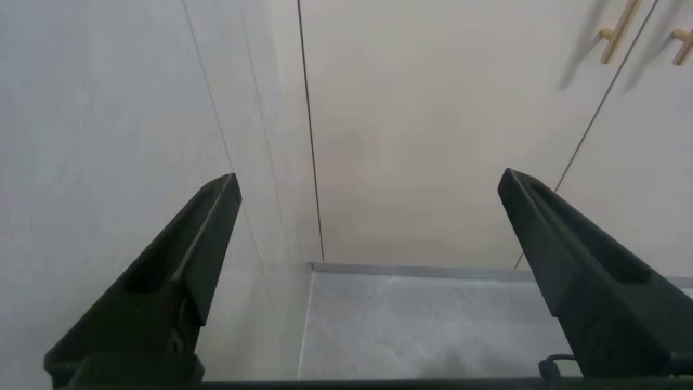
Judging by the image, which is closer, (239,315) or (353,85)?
(239,315)

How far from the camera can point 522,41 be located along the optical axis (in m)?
0.41

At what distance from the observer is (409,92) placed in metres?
0.46

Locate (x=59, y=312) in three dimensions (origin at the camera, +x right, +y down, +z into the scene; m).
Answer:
(-0.112, 0.044, 0.137)

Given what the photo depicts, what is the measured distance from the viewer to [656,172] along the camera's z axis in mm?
561

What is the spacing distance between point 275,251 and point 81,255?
31.9 cm

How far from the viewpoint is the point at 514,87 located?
0.45 meters

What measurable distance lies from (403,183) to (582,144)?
268 millimetres

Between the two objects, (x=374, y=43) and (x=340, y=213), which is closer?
(x=374, y=43)

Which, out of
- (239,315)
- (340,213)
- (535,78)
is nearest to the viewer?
(239,315)

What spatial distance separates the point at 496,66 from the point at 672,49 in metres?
0.21

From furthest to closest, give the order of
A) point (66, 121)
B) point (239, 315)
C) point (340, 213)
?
point (340, 213) → point (239, 315) → point (66, 121)

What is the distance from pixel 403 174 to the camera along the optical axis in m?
0.57

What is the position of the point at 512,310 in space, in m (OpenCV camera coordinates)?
(0.375, 0.247, 0.786)

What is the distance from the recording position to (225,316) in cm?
31.1

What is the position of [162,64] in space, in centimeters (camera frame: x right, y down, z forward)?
(-9.9, -7.3, 18.9)

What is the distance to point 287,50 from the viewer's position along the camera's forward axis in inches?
16.51

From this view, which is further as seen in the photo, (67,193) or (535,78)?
(535,78)

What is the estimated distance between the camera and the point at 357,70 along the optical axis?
43.8cm

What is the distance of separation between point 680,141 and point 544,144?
204 mm

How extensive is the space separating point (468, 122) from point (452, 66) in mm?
92

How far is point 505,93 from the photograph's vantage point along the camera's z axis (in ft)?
1.50

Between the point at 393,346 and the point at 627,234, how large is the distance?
50.7cm
